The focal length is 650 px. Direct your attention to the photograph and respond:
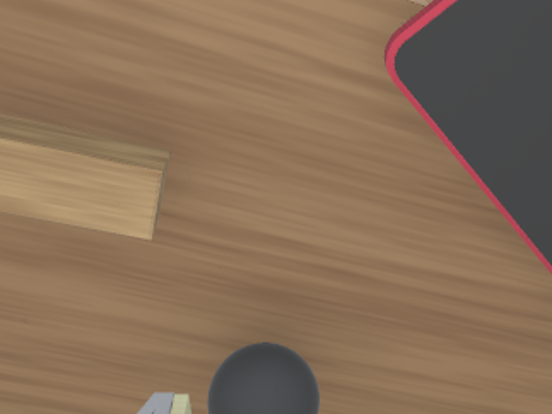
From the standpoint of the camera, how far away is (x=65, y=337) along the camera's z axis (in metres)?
0.247

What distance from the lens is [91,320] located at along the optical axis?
0.797 feet

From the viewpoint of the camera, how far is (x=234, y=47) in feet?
0.620

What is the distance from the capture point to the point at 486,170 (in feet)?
0.653

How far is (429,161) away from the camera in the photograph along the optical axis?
207 millimetres

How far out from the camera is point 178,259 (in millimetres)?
228

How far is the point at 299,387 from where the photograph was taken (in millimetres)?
221

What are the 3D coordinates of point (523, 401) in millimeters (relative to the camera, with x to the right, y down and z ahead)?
(102, 79, 263)

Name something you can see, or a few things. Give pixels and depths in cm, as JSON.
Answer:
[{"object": "ball", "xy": [264, 401], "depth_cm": 21.6}, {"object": "block", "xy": [67, 177], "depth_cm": 19.4}]

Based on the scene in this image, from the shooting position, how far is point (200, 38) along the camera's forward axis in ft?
0.616
